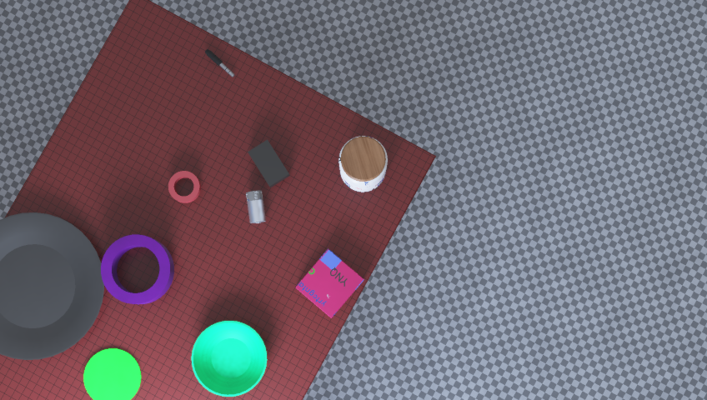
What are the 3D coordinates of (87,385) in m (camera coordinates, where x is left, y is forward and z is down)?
(0.425, 2.191, 0.297)

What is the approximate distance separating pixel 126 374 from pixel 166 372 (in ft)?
0.209

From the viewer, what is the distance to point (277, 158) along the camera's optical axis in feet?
7.221

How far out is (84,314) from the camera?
2190 mm

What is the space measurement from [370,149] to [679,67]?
40.83 inches

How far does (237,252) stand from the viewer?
2.213 metres

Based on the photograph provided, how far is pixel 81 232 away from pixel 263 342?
1.119 feet

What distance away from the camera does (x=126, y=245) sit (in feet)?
7.107

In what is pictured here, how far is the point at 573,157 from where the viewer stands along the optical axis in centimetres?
283.7

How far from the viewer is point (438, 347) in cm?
280.4

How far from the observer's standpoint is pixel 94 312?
2.184 meters

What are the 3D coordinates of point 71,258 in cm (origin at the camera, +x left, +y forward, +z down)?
(45.4, 220.6, 9.5)

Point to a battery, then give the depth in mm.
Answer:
(255, 207), 2193 mm

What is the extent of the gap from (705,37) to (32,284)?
1.490 meters

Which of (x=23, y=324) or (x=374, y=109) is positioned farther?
(x=374, y=109)

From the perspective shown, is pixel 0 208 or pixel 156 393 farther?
pixel 0 208

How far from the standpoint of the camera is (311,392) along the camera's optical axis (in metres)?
2.797
